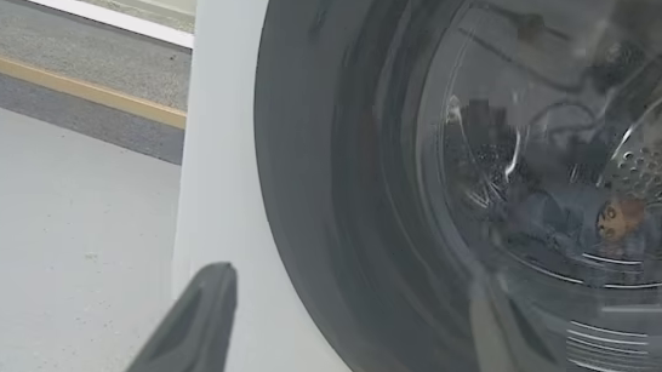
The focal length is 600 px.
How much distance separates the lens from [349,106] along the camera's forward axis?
0.37 m

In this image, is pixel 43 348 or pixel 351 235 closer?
pixel 351 235

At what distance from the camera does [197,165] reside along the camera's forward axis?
43.9cm

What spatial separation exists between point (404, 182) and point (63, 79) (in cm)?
105.4

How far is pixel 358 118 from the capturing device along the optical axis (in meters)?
0.37

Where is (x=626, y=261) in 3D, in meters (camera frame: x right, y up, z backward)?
(0.233, -0.060, -0.454)

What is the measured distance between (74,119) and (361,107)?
1.06 metres

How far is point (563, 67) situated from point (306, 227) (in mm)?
195

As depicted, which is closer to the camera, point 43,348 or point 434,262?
point 434,262

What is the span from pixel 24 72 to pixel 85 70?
0.13 meters

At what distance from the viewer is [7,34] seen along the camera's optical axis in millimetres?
1406

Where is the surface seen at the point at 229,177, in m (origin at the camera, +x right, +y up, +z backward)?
(-0.072, 0.005, -0.434)

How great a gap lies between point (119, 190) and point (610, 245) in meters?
0.89

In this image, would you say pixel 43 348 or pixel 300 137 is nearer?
pixel 300 137

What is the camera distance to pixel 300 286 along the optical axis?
416 millimetres

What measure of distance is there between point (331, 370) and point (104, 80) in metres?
0.98

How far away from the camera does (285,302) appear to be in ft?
1.53

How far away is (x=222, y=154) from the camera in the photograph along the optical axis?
428 millimetres

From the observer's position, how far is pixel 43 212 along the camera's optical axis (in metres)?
1.02

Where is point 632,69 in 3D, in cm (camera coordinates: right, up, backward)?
(19.0, 7.3, -36.7)

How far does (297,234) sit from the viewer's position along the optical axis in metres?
0.40
